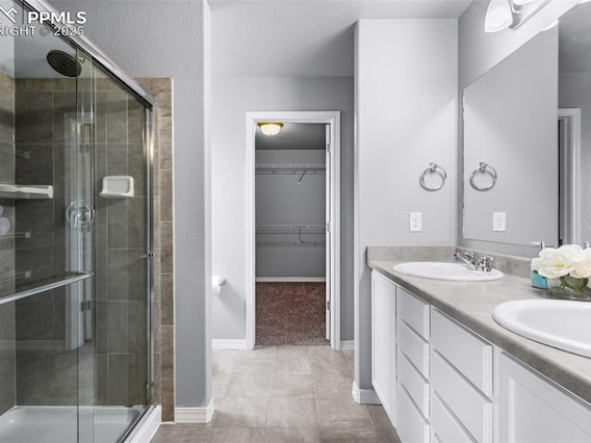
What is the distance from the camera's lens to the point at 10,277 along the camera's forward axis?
1.33m

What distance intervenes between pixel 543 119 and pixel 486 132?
1.42 ft

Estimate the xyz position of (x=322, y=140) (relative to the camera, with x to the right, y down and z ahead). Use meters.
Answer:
(0.42, -1.30, 5.78)

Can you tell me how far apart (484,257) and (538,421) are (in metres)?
1.13

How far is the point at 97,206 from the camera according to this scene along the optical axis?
5.14 feet

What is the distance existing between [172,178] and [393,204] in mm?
1340

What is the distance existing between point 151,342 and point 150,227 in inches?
25.5

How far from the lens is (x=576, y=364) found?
0.67 m

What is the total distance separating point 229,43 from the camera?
2533mm

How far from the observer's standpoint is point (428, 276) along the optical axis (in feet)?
5.06

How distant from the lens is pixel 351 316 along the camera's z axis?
317 cm

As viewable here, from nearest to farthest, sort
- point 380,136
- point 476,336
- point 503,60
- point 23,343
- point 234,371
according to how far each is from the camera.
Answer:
point 476,336 < point 23,343 < point 503,60 < point 380,136 < point 234,371

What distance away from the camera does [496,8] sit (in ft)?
5.68

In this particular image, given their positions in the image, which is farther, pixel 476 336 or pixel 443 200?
pixel 443 200

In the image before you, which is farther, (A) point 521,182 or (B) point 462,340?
(A) point 521,182

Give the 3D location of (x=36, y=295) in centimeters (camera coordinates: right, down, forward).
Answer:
(-100, 29, 136)

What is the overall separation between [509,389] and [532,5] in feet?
5.39

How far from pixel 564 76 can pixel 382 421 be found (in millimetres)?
1914

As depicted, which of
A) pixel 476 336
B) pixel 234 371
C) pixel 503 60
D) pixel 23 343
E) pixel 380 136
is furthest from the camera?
pixel 234 371

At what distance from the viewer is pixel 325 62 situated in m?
2.83

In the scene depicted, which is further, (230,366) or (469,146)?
(230,366)

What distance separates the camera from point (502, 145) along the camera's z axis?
187 centimetres

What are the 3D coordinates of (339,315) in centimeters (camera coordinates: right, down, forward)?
(39, 83, 314)
